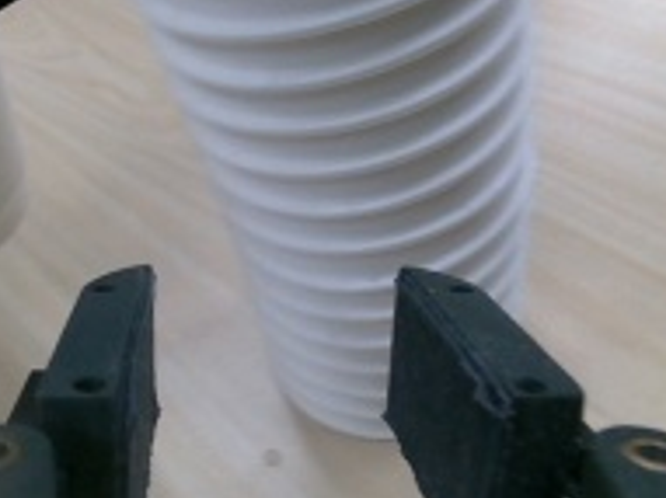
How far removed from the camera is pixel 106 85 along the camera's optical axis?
16.67 inches

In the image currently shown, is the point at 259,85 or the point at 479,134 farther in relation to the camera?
the point at 479,134

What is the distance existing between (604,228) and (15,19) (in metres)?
0.41

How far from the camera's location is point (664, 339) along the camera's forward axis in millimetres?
263

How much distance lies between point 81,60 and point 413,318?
0.41 meters

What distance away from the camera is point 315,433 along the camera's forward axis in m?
0.26

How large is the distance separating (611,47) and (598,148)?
0.225 feet

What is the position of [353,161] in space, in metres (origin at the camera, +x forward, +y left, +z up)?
(0.167, -0.004, 0.019)

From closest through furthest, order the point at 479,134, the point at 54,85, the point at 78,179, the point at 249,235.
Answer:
the point at 479,134 → the point at 249,235 → the point at 78,179 → the point at 54,85

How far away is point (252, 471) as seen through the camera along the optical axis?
0.817ft

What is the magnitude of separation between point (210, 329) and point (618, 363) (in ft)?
0.47

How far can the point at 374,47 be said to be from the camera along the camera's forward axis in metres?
0.15

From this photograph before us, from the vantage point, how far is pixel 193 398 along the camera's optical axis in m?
0.27

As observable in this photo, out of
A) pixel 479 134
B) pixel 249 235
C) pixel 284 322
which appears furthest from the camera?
pixel 284 322

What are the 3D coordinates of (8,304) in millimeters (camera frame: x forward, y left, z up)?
(318, 144, -25)

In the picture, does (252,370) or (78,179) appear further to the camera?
(78,179)

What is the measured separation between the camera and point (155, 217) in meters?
0.34

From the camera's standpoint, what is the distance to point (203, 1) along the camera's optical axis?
0.473ft

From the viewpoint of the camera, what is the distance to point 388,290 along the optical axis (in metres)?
0.20

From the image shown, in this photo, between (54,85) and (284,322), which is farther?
(54,85)

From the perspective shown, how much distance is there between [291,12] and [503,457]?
9.4 cm

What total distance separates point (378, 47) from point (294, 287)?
0.253 feet

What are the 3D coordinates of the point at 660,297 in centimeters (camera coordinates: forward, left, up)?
(27.4, -10.8, -1.7)
